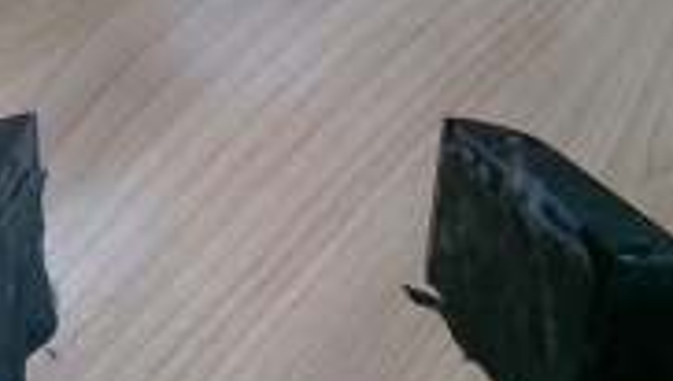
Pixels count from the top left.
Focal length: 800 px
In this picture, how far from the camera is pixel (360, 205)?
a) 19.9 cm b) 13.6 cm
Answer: a)
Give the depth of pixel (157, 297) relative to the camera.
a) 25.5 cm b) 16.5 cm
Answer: b)
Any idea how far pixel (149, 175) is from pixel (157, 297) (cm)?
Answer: 2.8 cm.
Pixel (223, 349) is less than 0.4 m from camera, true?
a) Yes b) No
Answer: a)
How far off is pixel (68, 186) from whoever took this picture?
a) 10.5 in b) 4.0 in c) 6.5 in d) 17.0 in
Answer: c)
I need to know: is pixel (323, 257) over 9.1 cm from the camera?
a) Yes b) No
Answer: a)
